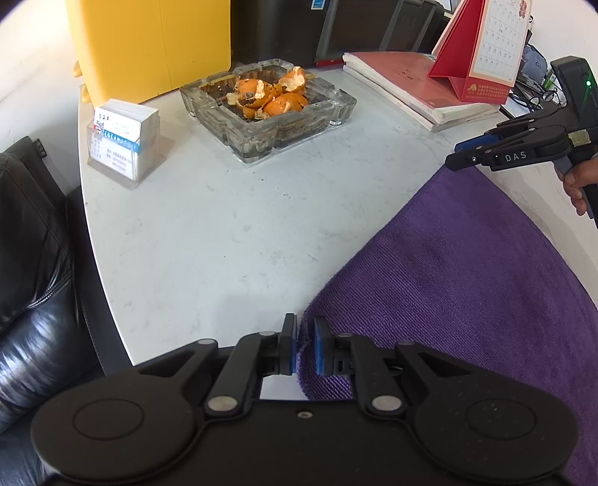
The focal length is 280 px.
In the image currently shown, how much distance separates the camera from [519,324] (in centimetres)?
17.7

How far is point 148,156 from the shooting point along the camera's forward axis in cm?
20.4

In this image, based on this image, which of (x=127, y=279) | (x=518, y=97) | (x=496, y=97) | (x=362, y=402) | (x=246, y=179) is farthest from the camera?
(x=518, y=97)

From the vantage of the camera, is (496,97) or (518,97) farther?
(518,97)

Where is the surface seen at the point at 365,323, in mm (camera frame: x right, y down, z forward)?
(38, 42, 165)

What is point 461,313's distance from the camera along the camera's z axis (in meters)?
0.177

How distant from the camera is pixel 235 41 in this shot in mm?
303

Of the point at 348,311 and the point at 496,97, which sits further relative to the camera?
the point at 496,97

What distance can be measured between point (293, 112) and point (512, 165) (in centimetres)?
20.1

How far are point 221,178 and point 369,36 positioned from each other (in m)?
0.335

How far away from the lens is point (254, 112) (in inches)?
9.63

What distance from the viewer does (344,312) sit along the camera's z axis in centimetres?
16.7

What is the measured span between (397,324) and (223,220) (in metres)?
0.142

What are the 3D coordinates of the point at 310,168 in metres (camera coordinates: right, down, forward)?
(0.005, -0.076, 0.232)

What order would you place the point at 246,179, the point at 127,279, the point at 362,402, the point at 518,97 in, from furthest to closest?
1. the point at 518,97
2. the point at 246,179
3. the point at 127,279
4. the point at 362,402

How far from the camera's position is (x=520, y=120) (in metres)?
0.207

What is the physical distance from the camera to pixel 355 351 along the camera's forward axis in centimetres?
9.2

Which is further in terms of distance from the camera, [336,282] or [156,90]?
[156,90]

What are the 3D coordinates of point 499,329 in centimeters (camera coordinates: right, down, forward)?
(15.3, 5.8, 17.3)

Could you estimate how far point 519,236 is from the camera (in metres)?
0.227

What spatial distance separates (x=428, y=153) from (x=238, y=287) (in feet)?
0.799

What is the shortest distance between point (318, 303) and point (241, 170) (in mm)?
130

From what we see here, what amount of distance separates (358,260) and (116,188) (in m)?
0.216
